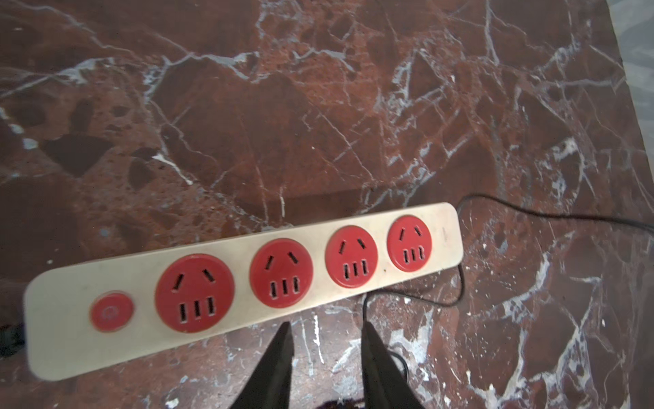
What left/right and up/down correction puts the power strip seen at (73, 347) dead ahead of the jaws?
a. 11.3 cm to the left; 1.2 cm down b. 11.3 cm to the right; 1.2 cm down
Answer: a
